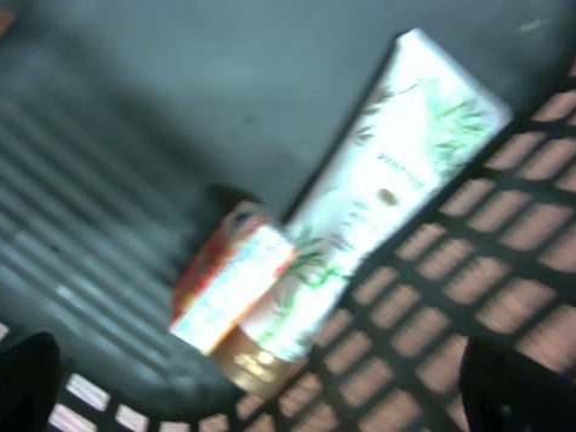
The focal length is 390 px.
depth of the surface at (322, 269)
=> roughly 21 cm
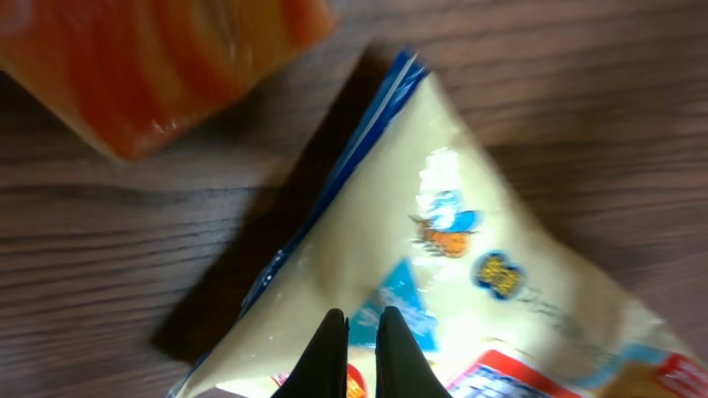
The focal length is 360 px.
depth of the surface at (478, 77)
=> roughly 11 cm
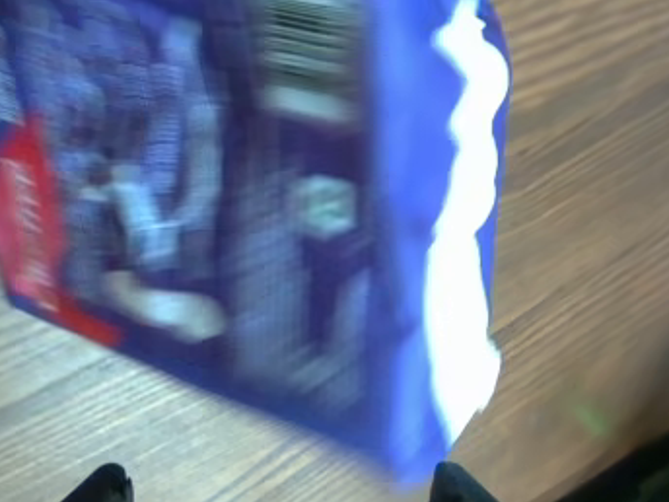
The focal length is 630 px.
depth of the surface at (520, 240)
=> roughly 31 cm
